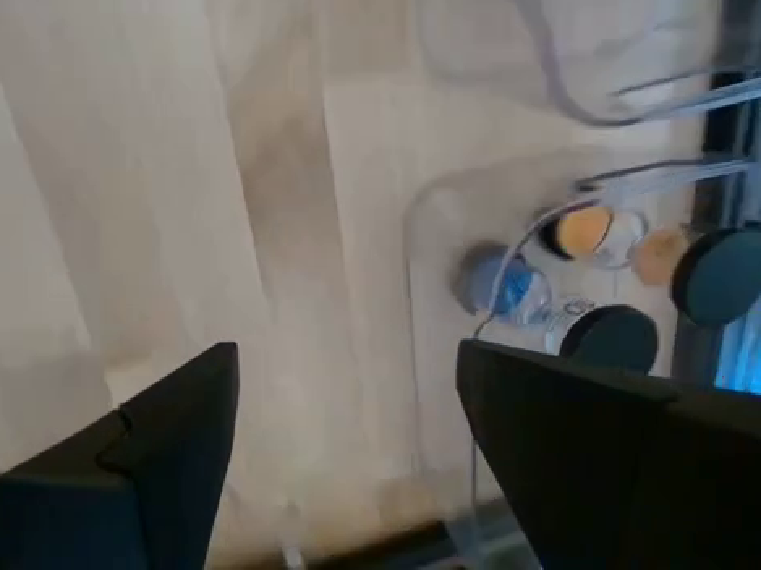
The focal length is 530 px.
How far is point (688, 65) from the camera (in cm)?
30.7
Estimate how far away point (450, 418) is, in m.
0.356
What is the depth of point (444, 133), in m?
0.284
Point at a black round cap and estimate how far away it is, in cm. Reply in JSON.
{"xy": [722, 271], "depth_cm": 22.8}
